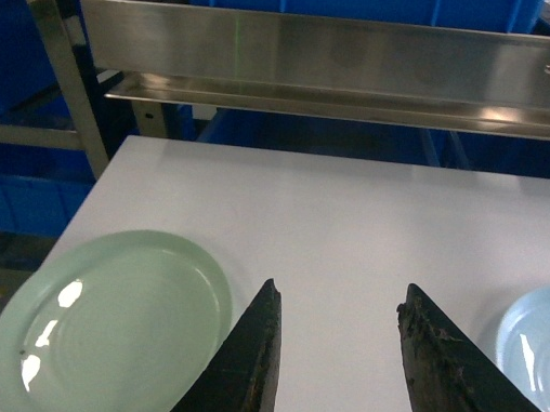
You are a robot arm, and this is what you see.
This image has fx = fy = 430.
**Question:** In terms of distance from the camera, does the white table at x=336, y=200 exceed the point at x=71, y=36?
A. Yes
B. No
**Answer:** B. No

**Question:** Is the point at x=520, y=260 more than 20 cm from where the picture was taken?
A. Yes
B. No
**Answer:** A. Yes

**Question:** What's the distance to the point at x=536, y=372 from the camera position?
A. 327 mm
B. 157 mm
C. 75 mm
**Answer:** A. 327 mm

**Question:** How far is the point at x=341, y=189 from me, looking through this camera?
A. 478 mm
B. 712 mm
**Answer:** A. 478 mm

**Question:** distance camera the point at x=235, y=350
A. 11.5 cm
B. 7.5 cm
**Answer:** B. 7.5 cm

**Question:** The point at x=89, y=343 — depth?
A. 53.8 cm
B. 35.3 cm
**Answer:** B. 35.3 cm

